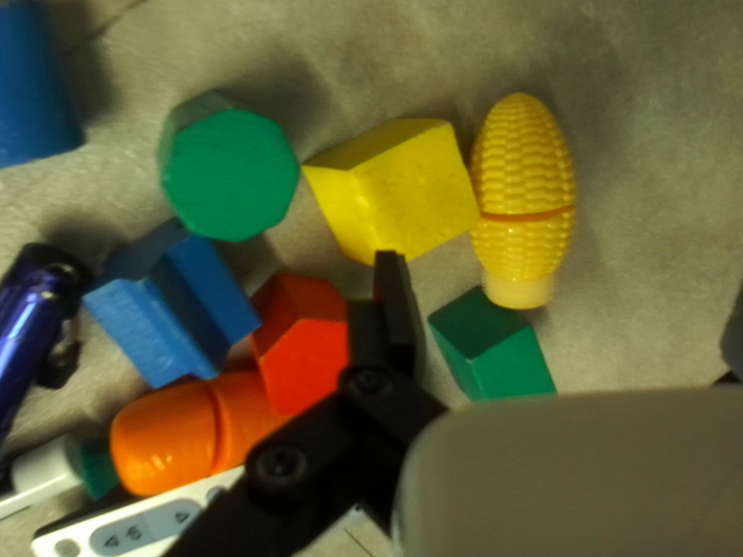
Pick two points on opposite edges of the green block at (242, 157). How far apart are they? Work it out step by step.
Actual size ≈ 3.6 cm
Endpoints: (167, 195), (284, 137)
Size in the image = sqrt((284 - 167)^2 + (195 - 137)^2) = 131 px
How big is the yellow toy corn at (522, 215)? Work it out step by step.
Actual size ≈ 7.8 cm
Endpoints: (521, 93), (523, 308)
Size in the image = sqrt((523 - 521)^2 + (308 - 93)^2) = 215 px
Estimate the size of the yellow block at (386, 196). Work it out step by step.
Actual size ≈ 5.1 cm
Endpoints: (329, 224), (462, 160)
Size in the image = sqrt((462 - 329)^2 + (224 - 160)^2) = 148 px
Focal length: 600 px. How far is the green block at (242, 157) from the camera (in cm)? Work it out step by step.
Distance from the camera = focal length * actual size / size in the image = 600 * 3.6 / 131 = 16.5 cm
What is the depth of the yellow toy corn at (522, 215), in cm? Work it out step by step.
Distance from the camera = focal length * actual size / size in the image = 600 * 7.8 / 215 = 21.8 cm
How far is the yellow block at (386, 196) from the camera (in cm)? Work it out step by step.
Distance from the camera = focal length * actual size / size in the image = 600 * 5.1 / 148 = 20.7 cm
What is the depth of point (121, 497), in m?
0.22
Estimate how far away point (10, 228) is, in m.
0.19
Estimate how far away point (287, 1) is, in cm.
19.2
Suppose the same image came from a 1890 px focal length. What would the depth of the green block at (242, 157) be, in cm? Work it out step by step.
Distance from the camera = focal length * actual size / size in the image = 1890 * 3.6 / 131 = 51.9 cm
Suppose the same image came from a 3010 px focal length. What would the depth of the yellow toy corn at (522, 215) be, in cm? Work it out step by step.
Distance from the camera = focal length * actual size / size in the image = 3010 * 7.8 / 215 = 109.2 cm
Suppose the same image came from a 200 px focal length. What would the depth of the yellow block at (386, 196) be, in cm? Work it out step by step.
Distance from the camera = focal length * actual size / size in the image = 200 * 5.1 / 148 = 6.9 cm
